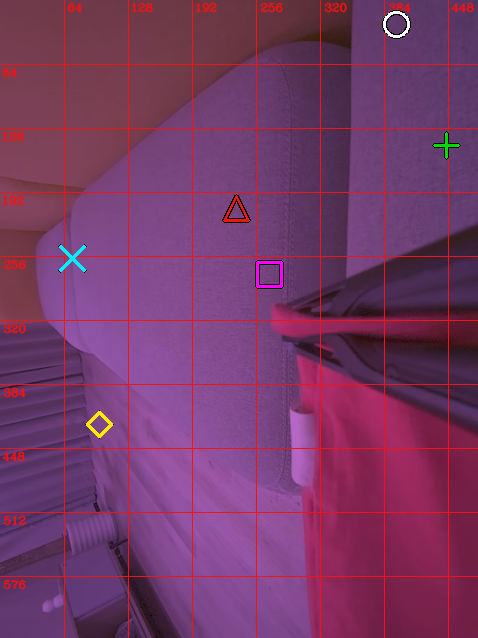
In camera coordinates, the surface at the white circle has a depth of 206 mm.
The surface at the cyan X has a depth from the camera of 1140 mm.
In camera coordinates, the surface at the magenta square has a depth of 359 mm.
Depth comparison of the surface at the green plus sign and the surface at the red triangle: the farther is the surface at the red triangle.
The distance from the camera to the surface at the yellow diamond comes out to 2819 mm.
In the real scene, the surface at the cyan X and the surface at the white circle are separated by 1142 mm, point to point.
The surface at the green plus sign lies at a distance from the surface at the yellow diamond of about 3102 mm.
